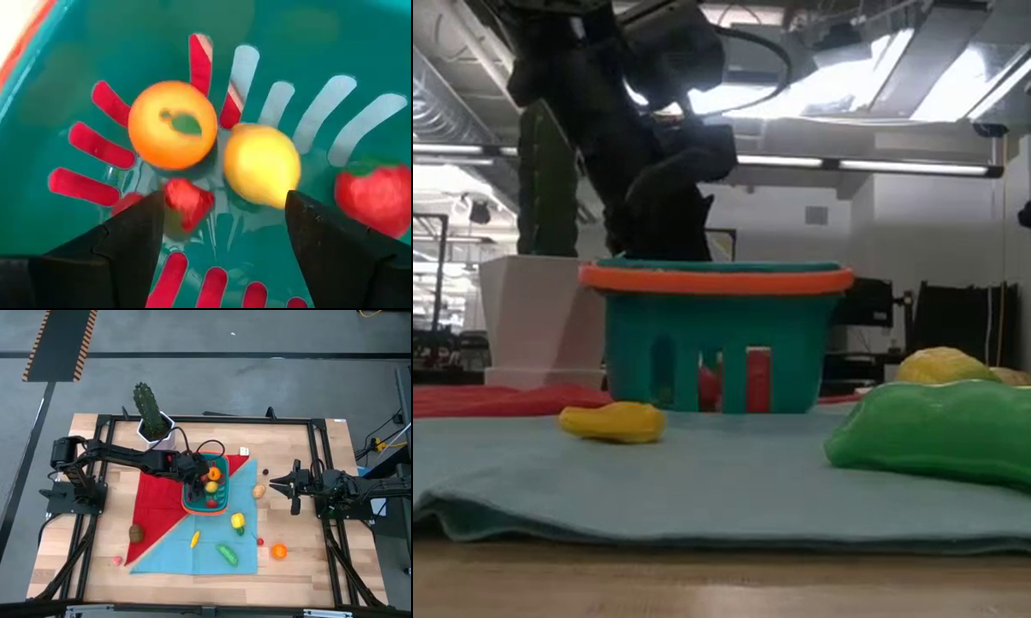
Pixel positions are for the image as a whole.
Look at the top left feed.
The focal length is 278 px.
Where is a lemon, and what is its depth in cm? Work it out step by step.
Pixel: (262, 164)
Endpoints: (253, 203), (270, 127)
Size in pixels = √((270 − 253)² + (203 − 127)²) = 78 px
Actual size ≈ 4.2 cm
Distance = focal length × actual size ÷ size in pixels = 278 × 4.2 ÷ 78 = 15.0 cm
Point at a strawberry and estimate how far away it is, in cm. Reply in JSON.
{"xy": [378, 196], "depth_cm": 14.6}
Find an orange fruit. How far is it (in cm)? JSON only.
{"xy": [172, 126], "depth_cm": 14.8}
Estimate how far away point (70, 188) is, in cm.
15.6
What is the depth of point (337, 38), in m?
0.12
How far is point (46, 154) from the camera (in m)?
0.14
